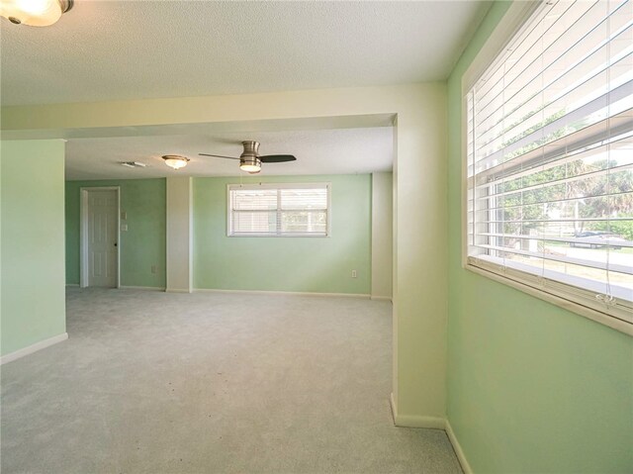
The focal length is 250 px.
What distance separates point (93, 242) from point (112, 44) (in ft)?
18.9

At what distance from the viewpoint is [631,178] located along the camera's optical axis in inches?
21.5

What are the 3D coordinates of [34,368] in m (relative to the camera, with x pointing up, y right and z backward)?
(-1.19, -2.56, -2.30)

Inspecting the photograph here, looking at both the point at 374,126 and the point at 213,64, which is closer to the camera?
the point at 213,64

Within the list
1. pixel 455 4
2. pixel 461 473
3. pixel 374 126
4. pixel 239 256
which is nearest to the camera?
pixel 455 4

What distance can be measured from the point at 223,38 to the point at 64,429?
2.47 metres

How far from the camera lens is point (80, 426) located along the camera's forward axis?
1.61 m

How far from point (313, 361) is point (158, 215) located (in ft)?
14.9

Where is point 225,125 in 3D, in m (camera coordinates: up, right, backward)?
(0.81, -0.66, -1.84)

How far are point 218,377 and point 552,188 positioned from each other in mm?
2480

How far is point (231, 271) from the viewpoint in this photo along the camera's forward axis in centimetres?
503

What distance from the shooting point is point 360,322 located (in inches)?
138

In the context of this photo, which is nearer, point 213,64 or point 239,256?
point 213,64

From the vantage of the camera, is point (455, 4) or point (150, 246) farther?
point (150, 246)

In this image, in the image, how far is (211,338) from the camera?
2.96m

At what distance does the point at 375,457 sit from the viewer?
141 cm

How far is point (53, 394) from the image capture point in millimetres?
1939

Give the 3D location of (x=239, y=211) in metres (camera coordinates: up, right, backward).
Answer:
(0.51, -1.51, -5.02)

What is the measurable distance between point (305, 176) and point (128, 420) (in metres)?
3.98

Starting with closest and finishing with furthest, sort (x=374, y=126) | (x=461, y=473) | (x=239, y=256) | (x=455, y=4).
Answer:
(x=455, y=4) → (x=461, y=473) → (x=374, y=126) → (x=239, y=256)

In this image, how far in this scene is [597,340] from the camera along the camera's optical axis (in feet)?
1.94

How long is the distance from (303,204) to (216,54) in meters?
3.47

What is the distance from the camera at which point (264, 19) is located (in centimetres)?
114
